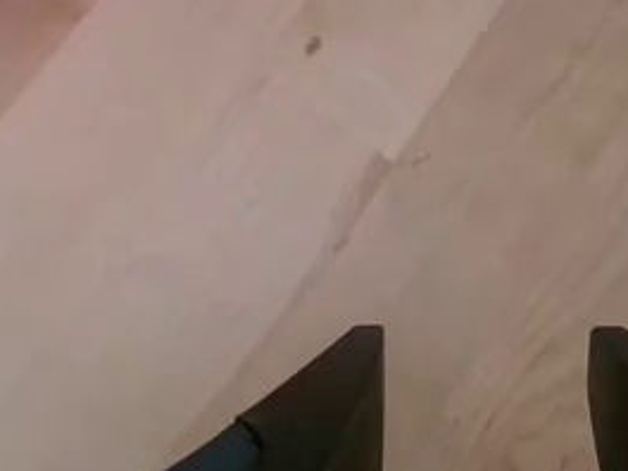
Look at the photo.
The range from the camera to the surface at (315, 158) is 0.22 m.
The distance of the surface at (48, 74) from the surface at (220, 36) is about 0.05 m.
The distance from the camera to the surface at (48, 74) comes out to 0.22 m.
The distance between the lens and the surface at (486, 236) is 0.21 m.
